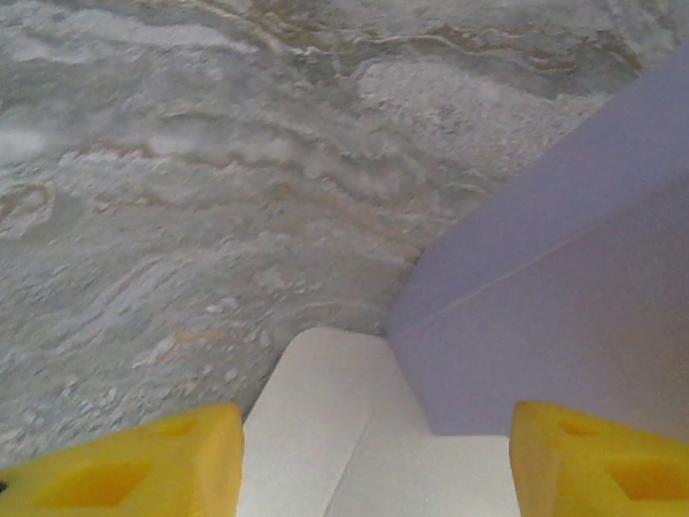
Kindly provide the distance between the spot at pixel x=359, y=271 and the spot at pixel x=219, y=430. (in inches)

Somewhere around 4.6 inches.

What depth would a depth sensor at the camera report for the spot at pixel x=200, y=329, in inches?

Close to 6.9 inches.

nearer the camera? the spot at pixel x=359, y=271 or the spot at pixel x=601, y=431

The spot at pixel x=601, y=431, it seems.

Checking: how far is the spot at pixel x=527, y=288 from my camera right now, in inches?

Maybe 4.3 inches.

Estimate how far from the lens the spot at pixel x=219, y=430 is. (in inches)

3.3 inches, roughly.

Given the spot at pixel x=245, y=271 and the spot at pixel x=681, y=94, return the one farther from the camera.

The spot at pixel x=245, y=271 is the farther one.

What is the true 3D distance from the spot at pixel x=601, y=431 to the spot at pixel x=200, y=329, in inches?

Straight line: 5.2 inches.

